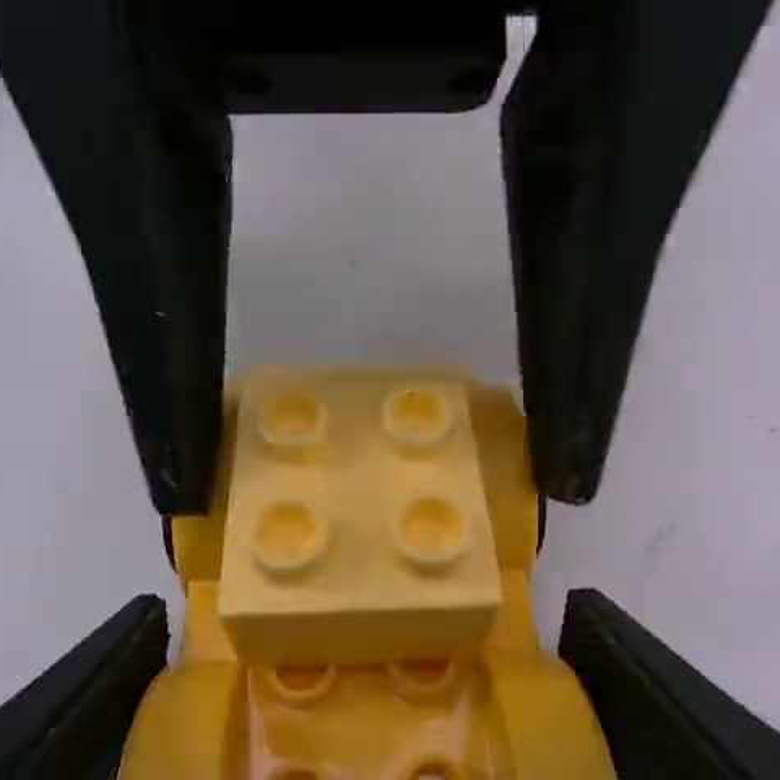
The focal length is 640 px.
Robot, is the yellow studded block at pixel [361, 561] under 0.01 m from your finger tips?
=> no
